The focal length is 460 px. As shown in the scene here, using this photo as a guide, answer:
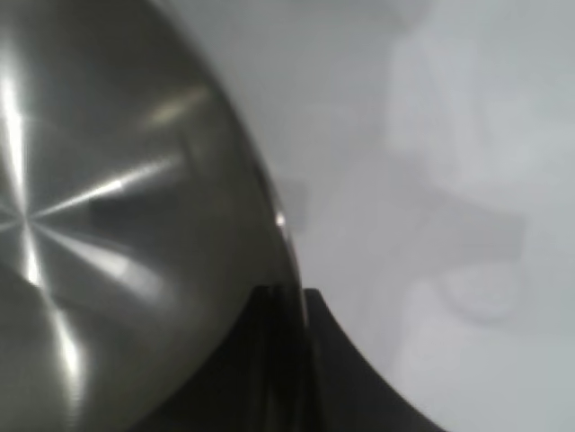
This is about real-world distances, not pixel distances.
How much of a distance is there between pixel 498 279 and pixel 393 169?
0.204 ft

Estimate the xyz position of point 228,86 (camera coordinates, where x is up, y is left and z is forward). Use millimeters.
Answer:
(44, 23, 170)

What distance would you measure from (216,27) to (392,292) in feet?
0.403

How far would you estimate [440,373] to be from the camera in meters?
0.199

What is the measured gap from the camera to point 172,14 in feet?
0.537

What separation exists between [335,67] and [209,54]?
46 millimetres

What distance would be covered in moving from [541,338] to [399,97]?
0.381ft

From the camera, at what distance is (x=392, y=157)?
0.174 m

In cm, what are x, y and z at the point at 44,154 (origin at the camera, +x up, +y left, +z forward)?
(1.7, 7.9, 15.0)

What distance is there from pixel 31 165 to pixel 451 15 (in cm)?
14.9

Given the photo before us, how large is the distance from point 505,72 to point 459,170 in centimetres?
3.7

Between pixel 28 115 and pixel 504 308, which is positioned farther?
pixel 504 308

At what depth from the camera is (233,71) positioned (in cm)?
16.8

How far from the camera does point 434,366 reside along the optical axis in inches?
7.80

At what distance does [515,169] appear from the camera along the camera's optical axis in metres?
0.174

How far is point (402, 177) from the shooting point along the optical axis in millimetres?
176

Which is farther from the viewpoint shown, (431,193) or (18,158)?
(431,193)

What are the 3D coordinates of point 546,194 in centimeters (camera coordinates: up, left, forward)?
(0.4, -9.7, 17.6)

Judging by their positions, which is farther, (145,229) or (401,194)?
(401,194)

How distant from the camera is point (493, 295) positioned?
0.616 feet

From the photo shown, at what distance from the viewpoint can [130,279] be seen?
15.5 cm
